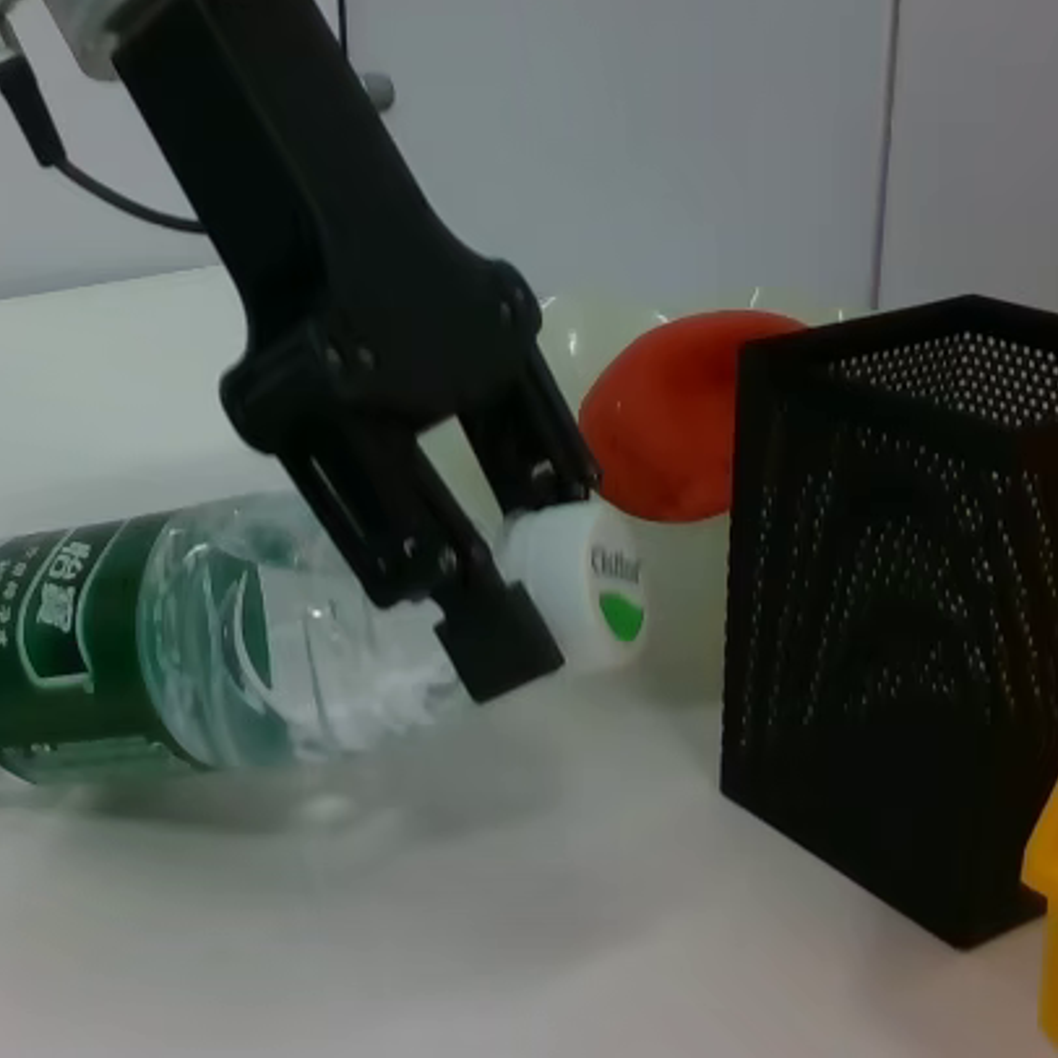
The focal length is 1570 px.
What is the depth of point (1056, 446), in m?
0.28
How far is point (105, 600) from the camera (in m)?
0.33
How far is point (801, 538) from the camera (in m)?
0.33
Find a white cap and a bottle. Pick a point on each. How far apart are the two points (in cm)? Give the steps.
White cap: at (574, 556), depth ≈ 30.8 cm
Bottle: at (204, 639), depth ≈ 32.2 cm
Gap across the image ≈ 7.6 cm
Depth gap = 32.2 − 30.8 = 1.4 cm
Total distance = √(gap across the image² + depth gap²) = √(7.6² + 1.4²) = 7.7 cm
